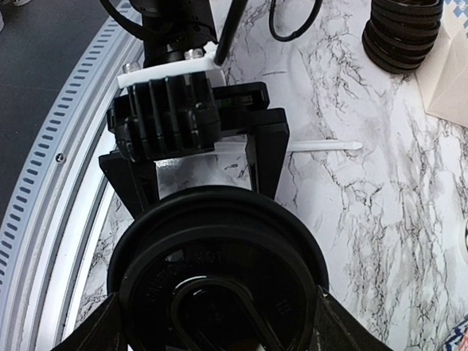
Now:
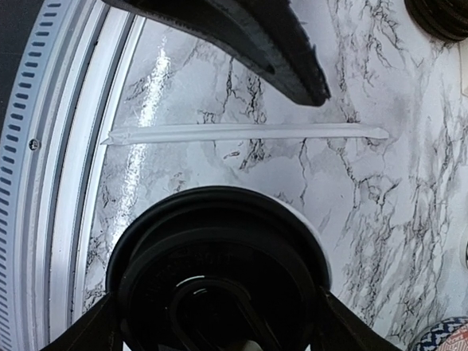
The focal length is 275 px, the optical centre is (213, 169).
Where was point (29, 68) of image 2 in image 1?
[64, 102]
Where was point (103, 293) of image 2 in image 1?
[102, 298]
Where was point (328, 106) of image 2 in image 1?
[308, 128]
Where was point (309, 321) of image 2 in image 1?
on the gripper
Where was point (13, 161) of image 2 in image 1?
[36, 173]
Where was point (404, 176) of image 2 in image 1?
[386, 181]
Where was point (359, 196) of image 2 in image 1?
[347, 199]
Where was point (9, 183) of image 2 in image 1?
[29, 192]
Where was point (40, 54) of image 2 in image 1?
[75, 92]
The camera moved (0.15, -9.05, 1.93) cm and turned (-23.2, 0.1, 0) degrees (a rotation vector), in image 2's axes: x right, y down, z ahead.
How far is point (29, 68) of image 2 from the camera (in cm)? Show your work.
Same point in image 1: (64, 102)
Lens distortion: too large to triangulate
Estimated depth ≈ 21.5 cm
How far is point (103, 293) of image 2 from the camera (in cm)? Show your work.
Same point in image 1: (102, 298)
Lens distortion: too large to triangulate
Estimated depth ≈ 21.8 cm
